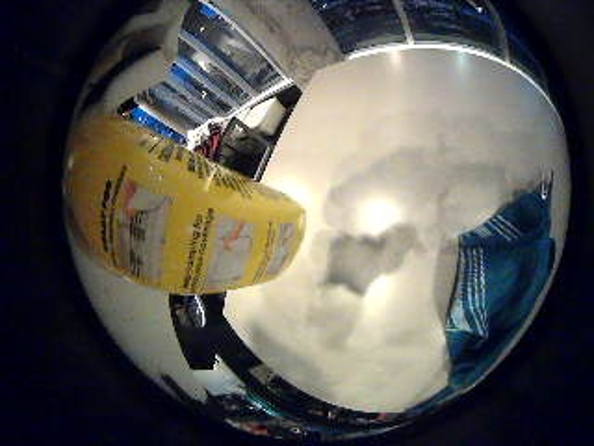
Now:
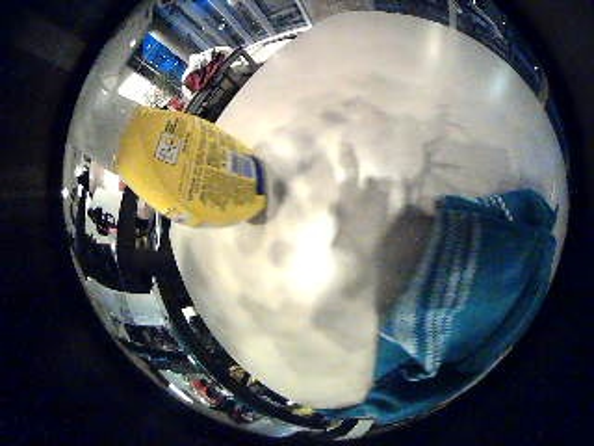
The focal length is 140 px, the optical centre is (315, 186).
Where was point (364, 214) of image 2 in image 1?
[416, 265]
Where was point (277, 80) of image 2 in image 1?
[300, 163]
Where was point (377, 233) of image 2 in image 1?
[427, 273]
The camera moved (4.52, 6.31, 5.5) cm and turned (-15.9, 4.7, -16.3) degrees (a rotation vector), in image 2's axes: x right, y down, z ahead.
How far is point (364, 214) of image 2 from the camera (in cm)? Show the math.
Same point in image 1: (416, 265)
Lens distortion: too large to triangulate
Depth by eye ~ 12.2 cm
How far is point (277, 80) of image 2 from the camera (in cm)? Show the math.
Same point in image 1: (300, 163)
Lens distortion: too large to triangulate
Depth by eye ~ 23.6 cm
